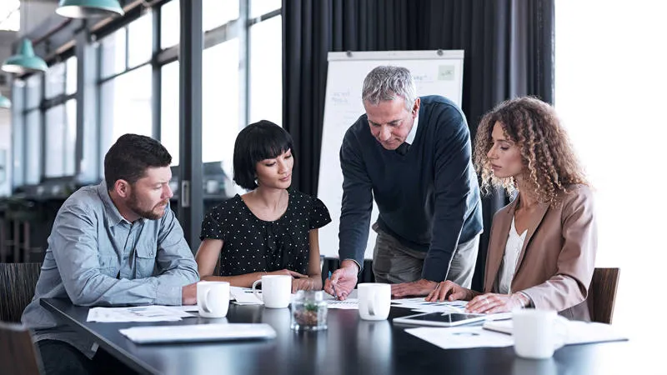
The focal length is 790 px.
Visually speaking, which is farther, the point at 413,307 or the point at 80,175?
the point at 80,175

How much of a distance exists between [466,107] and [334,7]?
994 millimetres

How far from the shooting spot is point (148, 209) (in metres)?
2.20

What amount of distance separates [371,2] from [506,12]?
0.92 metres

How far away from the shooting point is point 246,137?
256 cm

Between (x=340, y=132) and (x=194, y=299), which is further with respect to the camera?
(x=340, y=132)

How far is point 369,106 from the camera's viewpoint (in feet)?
7.48

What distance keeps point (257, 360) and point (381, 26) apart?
11.3 feet

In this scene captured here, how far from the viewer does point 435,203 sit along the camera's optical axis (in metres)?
2.49

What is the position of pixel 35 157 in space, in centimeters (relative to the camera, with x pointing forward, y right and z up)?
(1124, -426, 42)

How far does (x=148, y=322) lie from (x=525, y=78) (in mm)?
2581

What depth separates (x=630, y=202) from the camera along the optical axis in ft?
10.5

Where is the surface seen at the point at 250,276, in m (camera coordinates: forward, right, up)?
(2.43, -0.26, -0.27)

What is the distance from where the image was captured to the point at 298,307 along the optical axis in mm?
1529

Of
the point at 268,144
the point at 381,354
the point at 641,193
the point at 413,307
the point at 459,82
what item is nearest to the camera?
the point at 381,354

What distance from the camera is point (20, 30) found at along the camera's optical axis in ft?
36.3

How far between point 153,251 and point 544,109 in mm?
1169

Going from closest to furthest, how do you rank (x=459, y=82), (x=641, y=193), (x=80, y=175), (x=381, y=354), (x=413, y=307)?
1. (x=381, y=354)
2. (x=413, y=307)
3. (x=641, y=193)
4. (x=459, y=82)
5. (x=80, y=175)

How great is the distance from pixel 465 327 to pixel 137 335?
61cm

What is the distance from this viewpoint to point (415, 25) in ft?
14.6

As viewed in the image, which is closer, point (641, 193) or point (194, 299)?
point (194, 299)

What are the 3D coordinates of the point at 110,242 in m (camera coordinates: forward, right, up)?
(2.19, -0.62, -0.15)

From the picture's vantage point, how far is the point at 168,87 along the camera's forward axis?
6965 millimetres
